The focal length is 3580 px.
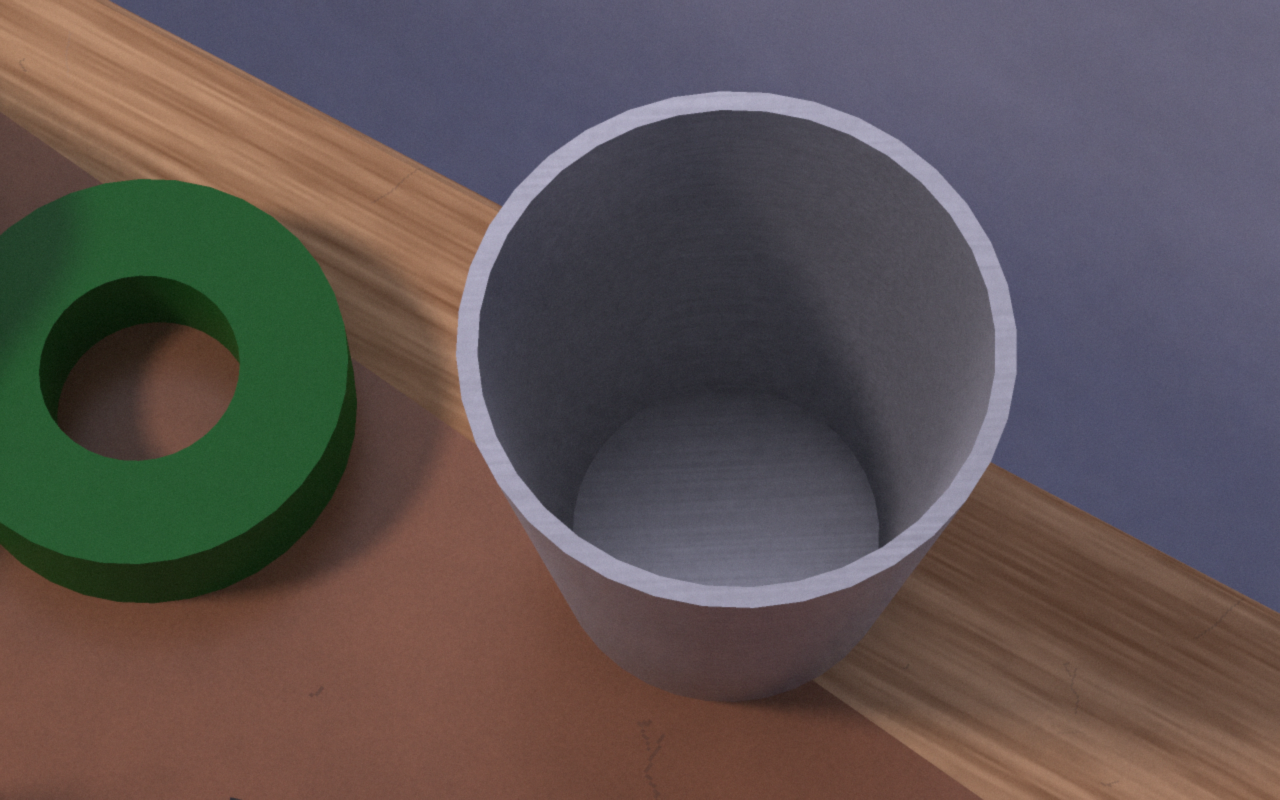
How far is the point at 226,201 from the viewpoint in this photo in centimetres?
58.1

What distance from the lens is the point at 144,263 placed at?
0.577 m

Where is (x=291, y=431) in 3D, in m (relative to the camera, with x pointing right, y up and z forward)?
(-0.055, -0.005, 0.566)

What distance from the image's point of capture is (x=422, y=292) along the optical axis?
0.596 m

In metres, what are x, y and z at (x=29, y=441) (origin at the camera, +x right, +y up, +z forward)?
(-0.097, -0.007, 0.566)

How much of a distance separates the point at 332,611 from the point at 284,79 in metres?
0.744

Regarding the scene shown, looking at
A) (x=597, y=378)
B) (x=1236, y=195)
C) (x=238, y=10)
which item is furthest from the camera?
(x=238, y=10)

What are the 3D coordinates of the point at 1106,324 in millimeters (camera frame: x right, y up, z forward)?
(145, 23, 1110)

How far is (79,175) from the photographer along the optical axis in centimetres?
60.4

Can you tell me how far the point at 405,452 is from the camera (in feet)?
1.921

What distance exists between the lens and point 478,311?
506mm

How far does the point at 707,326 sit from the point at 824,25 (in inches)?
18.97

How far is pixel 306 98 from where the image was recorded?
130.4 centimetres

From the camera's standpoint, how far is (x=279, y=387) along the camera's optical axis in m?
0.569

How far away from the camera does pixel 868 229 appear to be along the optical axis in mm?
532

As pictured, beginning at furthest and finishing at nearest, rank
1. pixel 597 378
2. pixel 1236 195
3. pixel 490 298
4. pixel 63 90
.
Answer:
pixel 1236 195
pixel 63 90
pixel 597 378
pixel 490 298

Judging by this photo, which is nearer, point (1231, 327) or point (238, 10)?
point (1231, 327)

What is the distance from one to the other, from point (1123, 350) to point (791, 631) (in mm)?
623

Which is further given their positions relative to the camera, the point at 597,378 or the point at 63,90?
the point at 63,90

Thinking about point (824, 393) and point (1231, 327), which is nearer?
point (824, 393)

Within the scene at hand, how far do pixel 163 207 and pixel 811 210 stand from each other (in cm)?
11.2

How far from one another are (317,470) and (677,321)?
62 millimetres

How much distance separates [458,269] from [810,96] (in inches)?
19.56
